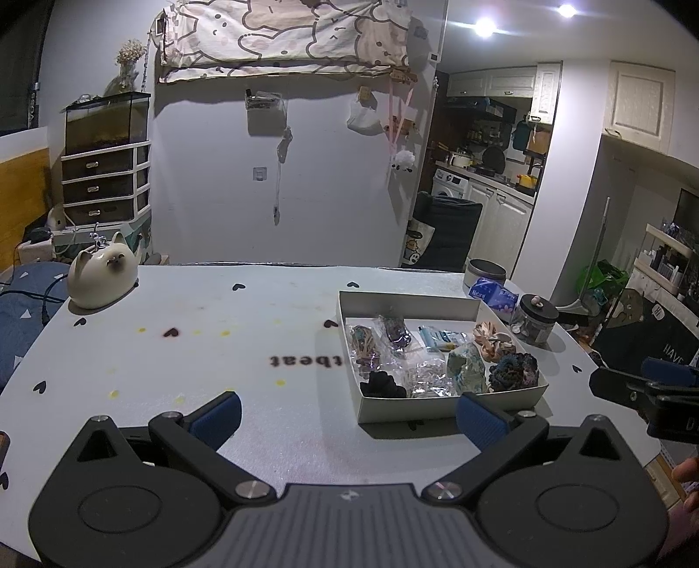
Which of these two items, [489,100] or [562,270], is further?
[489,100]

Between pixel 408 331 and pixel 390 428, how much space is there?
23.2 cm

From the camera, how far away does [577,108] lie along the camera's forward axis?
51.96 inches

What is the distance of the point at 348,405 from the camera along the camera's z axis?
17.81 inches

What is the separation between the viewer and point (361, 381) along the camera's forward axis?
488 millimetres

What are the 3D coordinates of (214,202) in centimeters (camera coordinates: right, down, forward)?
(-56.3, -48.8, 122.6)

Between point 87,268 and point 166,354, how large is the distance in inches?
10.80

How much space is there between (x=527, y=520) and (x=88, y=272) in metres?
0.72

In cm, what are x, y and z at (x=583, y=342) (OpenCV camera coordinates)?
(145.7, 14.2, 163.2)

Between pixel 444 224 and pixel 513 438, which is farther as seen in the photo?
pixel 444 224

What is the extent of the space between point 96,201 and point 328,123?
3.122ft

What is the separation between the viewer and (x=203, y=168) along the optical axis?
3.719 ft

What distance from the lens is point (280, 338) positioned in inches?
22.01

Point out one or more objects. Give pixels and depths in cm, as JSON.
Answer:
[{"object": "bench", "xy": [196, 349], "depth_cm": 49.8}]

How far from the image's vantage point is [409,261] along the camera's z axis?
161.5 centimetres

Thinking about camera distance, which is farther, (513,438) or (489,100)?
(489,100)

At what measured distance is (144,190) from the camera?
102.2 cm

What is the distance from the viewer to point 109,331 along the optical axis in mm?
486
